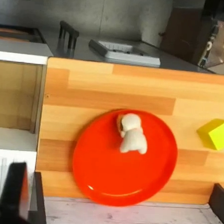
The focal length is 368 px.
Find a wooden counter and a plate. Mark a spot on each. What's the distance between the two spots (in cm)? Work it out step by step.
Wooden counter: at (197, 96), depth ≈ 65.0 cm
Plate: at (119, 176), depth ≈ 65.5 cm
Offset in the image plane ≈ 19.6 cm
Depth offset = 65.5 − 65.0 = 0.5 cm
Straight-line distance = √(offset in the image plane² + depth offset²) = √(19.6² + 0.5²) = 19.6 cm
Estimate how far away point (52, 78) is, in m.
0.616
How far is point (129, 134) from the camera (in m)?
0.617
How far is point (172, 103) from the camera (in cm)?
65.0
